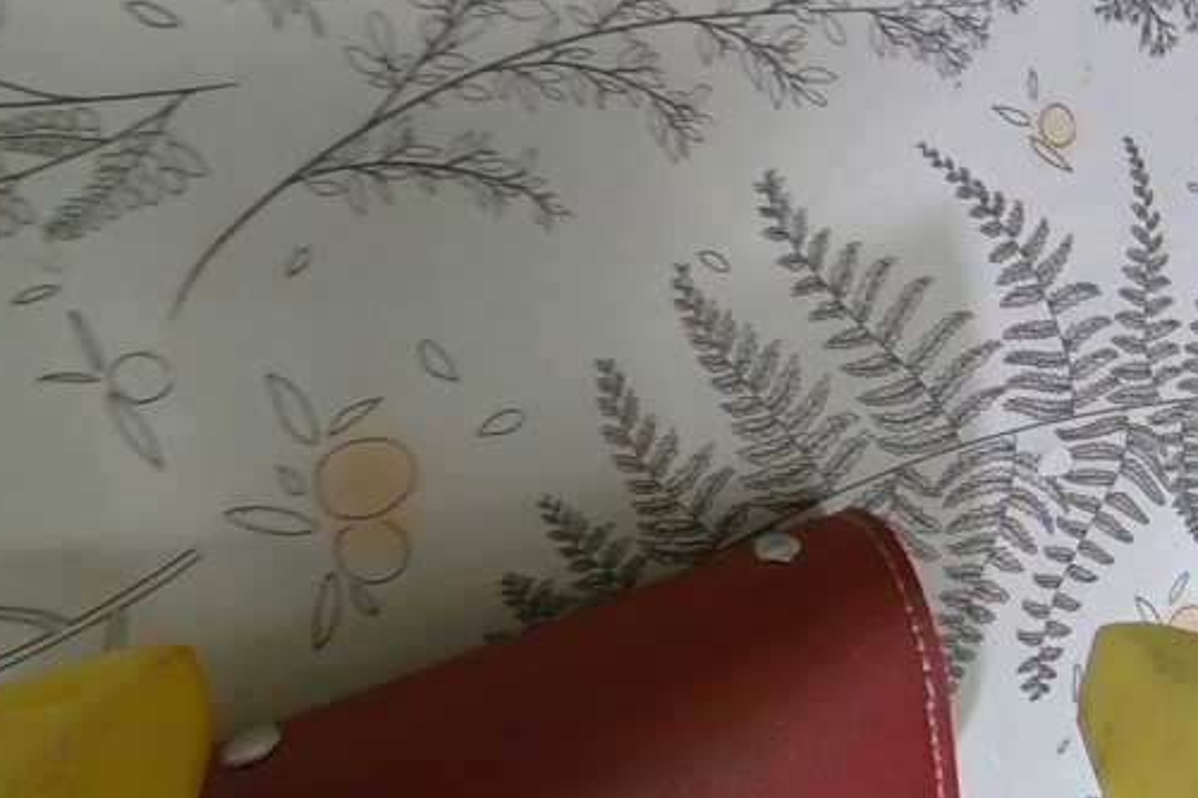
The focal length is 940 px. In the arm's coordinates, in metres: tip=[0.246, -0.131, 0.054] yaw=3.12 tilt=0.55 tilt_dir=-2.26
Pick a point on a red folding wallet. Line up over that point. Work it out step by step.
Red folding wallet: pixel (720, 739)
Spot straight below the gripper: (537, 573)
Error right in the picture ≈ 0.016 m
Error up in the picture ≈ -0.016 m
Picture right, in the arm's axes = (cos(yaw), sin(yaw)) = (cos(3.12), sin(3.12)) = (-1.000, 0.022)
Picture up, in the arm's axes = (-sin(yaw), cos(yaw)) = (-0.022, -1.000)
Move = error right × picture right + error up × picture up = 0.016 × (-1.000, 0.022) + (-0.016) × (-0.022, -1.000) = (-0.016, 0.016) m
Goal = tip + move = (0.246, -0.131) + (-0.016, 0.016) = (0.230, -0.115) m
Distance to move = √((-0.016)² + 0.016²) = 0.023 m
Lined up to begin with (within 0.02 m)? 0.023 ≥ 0.02, so no
